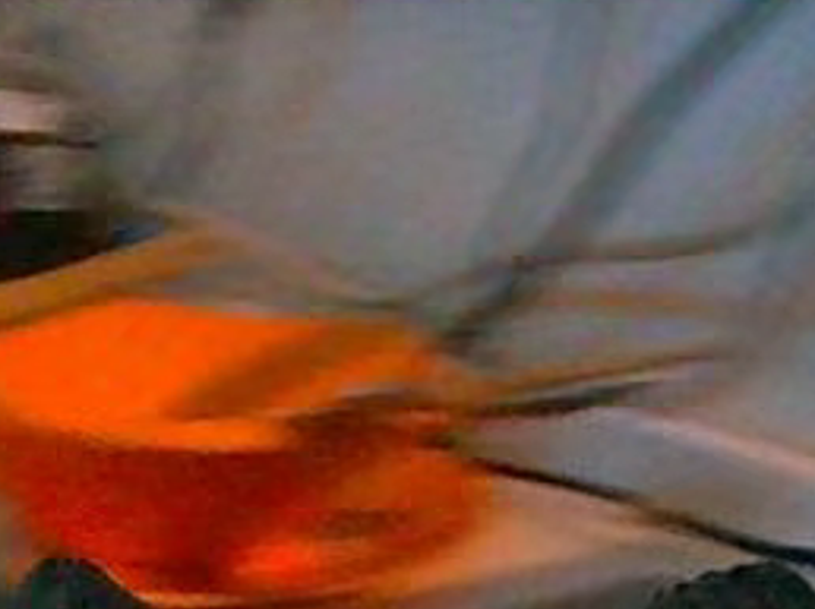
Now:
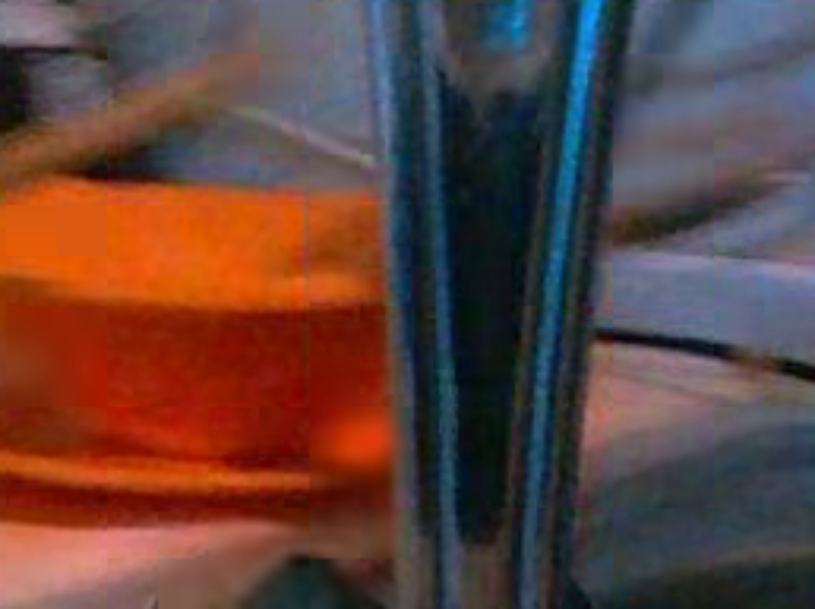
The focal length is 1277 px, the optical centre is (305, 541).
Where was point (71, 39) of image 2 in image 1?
[53, 131]
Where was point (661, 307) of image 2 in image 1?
[568, 450]
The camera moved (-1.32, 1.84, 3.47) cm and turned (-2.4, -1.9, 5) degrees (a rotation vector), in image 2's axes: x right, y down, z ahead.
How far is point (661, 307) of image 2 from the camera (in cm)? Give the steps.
In image 1: (568, 450)
Lens distortion: small
Without the rotation = (568, 450) rotated by (2.4, 1.9, -5) degrees = (602, 370)
Parallax in y = 370 - 307 = 63 px
Pixels from centre = 370 - 541 = -171 px
Depth = (focal length × move down - pixels from centre × move ahead) / parallax = (1277 × 1.84 - (-171) × 3.47) / 63 = (2349.68 - (-593.37)) / 63 = 2943.05 / 63 = 46.7 cm
